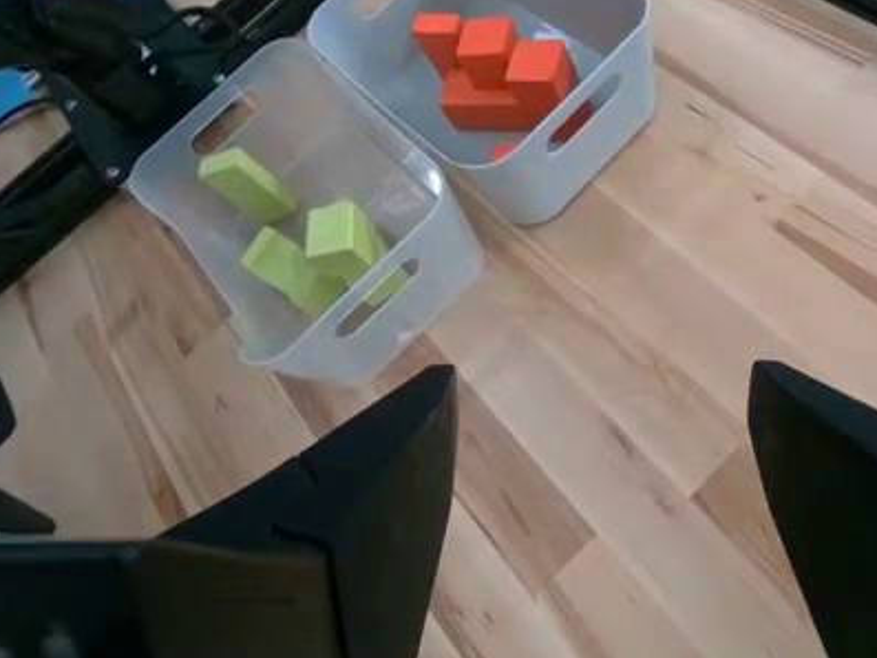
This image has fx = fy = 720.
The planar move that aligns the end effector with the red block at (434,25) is 0.081 metres left and 0.041 metres up.
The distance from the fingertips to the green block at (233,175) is 0.411 metres.
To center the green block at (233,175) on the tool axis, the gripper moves 0.210 metres left and 0.048 metres down.
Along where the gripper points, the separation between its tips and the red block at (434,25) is 0.379 metres.
